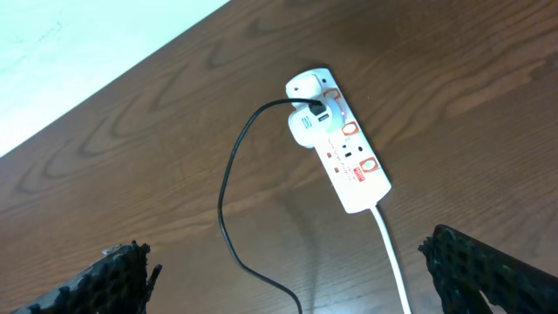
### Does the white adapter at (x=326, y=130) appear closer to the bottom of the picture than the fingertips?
No

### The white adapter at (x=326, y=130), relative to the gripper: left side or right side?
Right

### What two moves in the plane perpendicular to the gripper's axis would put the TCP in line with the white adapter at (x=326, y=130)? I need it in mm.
Right: 61 mm, down: 48 mm

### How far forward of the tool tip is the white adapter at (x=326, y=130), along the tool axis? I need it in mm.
Roughly 266 mm

